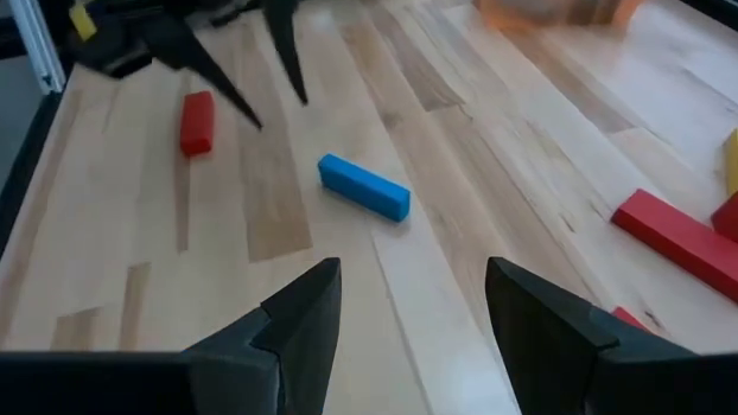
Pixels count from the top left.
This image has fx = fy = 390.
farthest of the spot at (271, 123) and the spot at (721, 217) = spot at (271, 123)
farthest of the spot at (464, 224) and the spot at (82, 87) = spot at (82, 87)
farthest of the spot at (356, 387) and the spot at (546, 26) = spot at (546, 26)
